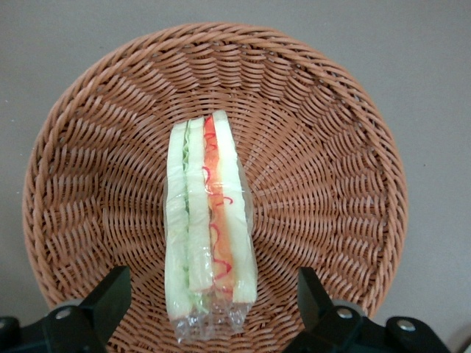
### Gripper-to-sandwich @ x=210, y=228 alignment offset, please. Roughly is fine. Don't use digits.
left by zero inches, up by one inch

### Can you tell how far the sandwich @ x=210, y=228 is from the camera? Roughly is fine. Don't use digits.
six inches

